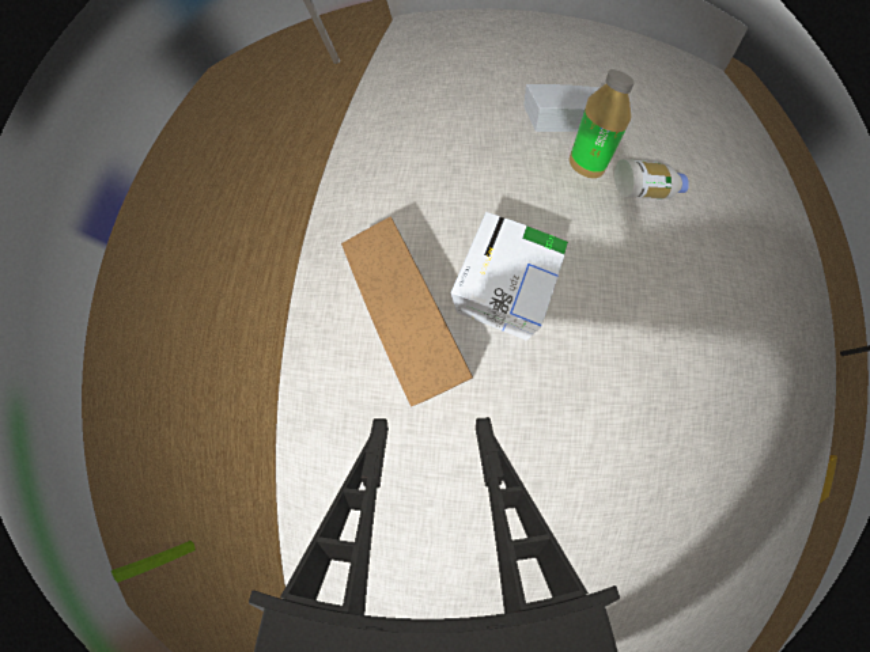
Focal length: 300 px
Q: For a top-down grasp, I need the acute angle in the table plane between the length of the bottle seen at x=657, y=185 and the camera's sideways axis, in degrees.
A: 5
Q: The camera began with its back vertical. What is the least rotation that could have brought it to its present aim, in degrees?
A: 77
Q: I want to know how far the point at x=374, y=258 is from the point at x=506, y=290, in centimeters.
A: 13.1
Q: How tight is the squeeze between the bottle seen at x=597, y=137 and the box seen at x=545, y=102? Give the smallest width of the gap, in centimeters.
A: 4.1
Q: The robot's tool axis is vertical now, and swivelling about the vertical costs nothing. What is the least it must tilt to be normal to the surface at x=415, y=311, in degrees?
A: 0
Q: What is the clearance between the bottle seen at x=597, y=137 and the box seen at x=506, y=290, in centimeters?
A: 16.0
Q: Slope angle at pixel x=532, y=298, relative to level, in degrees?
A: 0
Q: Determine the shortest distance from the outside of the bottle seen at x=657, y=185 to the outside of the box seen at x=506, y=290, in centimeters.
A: 15.7
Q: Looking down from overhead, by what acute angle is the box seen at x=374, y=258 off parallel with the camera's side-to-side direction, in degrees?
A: 64
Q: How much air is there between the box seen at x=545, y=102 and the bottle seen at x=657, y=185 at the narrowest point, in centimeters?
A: 8.8
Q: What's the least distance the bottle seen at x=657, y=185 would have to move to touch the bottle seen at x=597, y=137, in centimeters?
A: 1.0
